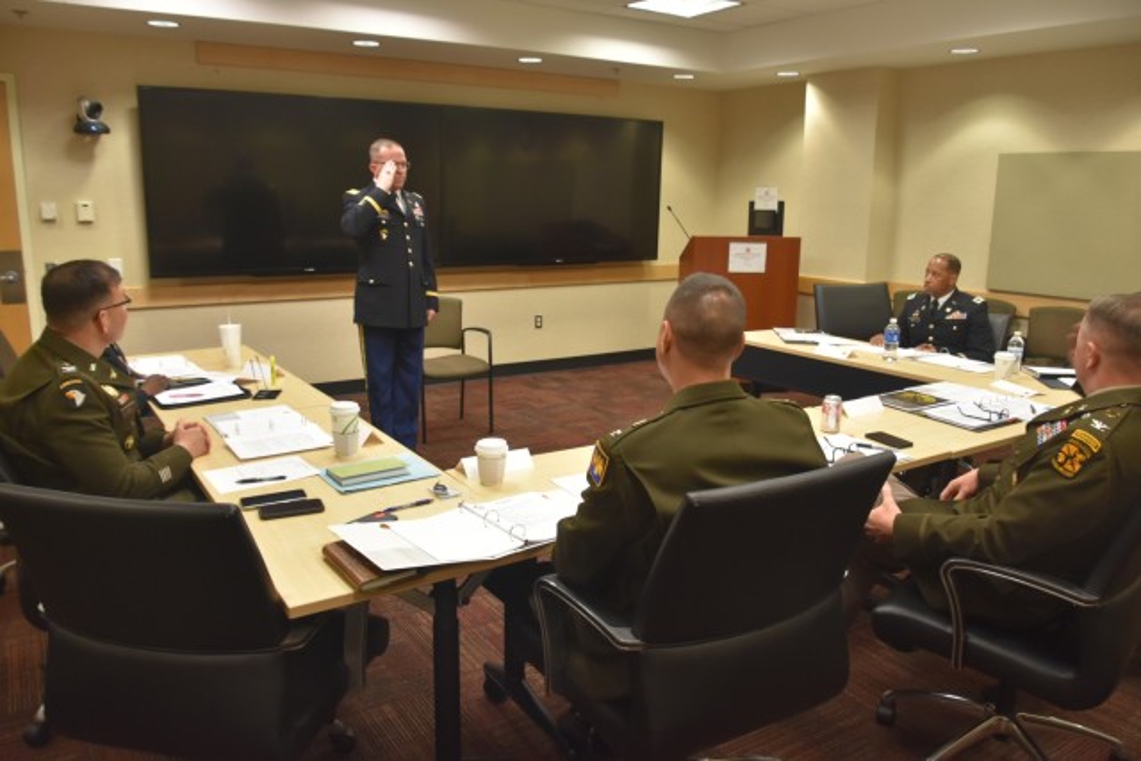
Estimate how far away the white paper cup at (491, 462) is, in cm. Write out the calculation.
Opposite edges: (491, 436), (491, 487)
True span ≈ 12.8 cm
Apparent span = 487 - 436 = 51 px
Focal length ≈ 870 px
Distance from the camera = focal length * true span / apparent span = 870 * 12.8 / 51 = 218.4 cm
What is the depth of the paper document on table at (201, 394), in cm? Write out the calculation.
Opposite edges: (153, 402), (244, 387)
True span ≈ 32.4 cm
Apparent span = sqrt((244 - 153)^2 + (402 - 387)^2) = 92 px
Distance from the camera = focal length * true span / apparent span = 870 * 32.4 / 92 = 306.4 cm
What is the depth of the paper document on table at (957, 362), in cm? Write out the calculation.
Opposite edges: (914, 354), (993, 369)
True span ≈ 37.1 cm
Apparent span = sqrt((993 - 914)^2 + (369 - 354)^2) = 80 px
Distance from the camera = focal length * true span / apparent span = 870 * 37.1 / 80 = 403.5 cm
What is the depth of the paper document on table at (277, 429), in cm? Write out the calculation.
Opposite edges: (207, 417), (331, 444)
True span ≈ 37.9 cm
Apparent span = sqrt((331 - 207)^2 + (444 - 417)^2) = 127 px
Distance from the camera = focal length * true span / apparent span = 870 * 37.9 / 127 = 259.6 cm
